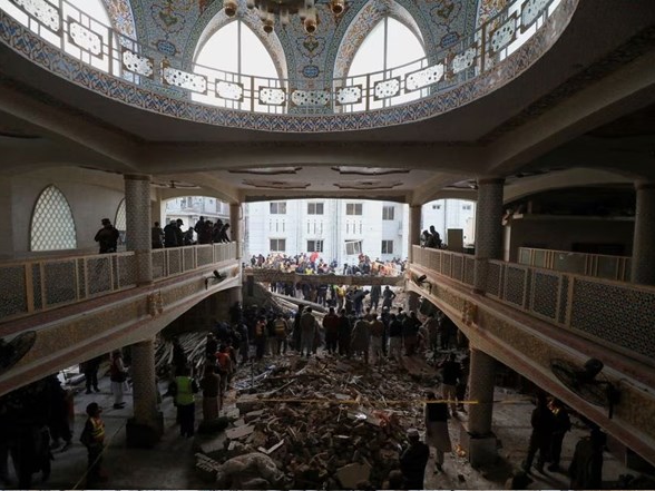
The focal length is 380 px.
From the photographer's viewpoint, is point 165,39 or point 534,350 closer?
point 534,350

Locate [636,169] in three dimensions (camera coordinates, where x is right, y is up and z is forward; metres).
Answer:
(6.80, 1.67, 8.64)

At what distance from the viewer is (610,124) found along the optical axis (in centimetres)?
696

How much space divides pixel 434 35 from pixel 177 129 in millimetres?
5419

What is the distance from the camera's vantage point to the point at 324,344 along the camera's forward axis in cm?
1356

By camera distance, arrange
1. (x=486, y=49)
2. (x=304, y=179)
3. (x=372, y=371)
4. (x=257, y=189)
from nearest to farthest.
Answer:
(x=486, y=49) → (x=372, y=371) → (x=304, y=179) → (x=257, y=189)

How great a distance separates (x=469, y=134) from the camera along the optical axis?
25.1ft

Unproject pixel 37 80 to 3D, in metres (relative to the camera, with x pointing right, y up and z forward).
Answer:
(-3.87, 2.20, 4.88)

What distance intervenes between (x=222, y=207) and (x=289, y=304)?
62.4 feet

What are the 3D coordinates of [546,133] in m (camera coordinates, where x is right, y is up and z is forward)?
(3.33, 1.72, 5.92)

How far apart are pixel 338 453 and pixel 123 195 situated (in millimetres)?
12627

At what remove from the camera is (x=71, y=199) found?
11.8 meters

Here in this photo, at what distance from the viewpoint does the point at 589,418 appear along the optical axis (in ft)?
13.3

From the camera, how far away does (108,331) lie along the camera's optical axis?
6339 mm

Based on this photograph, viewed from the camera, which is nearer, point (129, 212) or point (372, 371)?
point (129, 212)

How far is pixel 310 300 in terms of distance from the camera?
19400 mm

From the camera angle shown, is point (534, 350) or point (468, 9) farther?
point (468, 9)

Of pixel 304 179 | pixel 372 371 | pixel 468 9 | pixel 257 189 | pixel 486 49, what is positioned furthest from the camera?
pixel 257 189

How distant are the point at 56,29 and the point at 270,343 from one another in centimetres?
987

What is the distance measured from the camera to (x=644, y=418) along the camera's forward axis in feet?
11.0

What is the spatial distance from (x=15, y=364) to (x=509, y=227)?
622 inches

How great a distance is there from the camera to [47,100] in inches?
221

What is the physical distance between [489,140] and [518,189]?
704 centimetres
